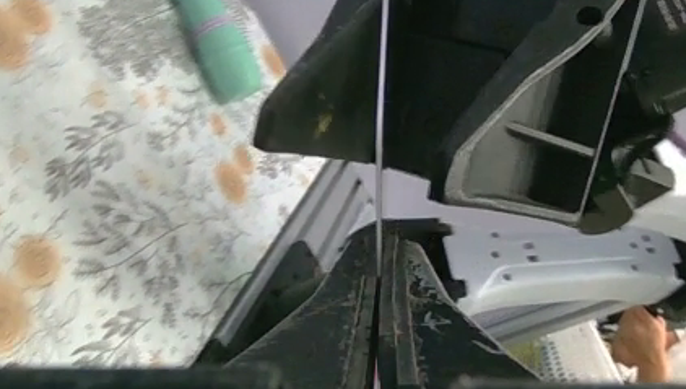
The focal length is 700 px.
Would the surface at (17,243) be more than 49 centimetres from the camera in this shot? no
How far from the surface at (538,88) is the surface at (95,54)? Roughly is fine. approximately 39 centimetres
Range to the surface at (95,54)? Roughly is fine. approximately 50 centimetres
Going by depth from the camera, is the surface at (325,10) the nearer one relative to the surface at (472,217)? no
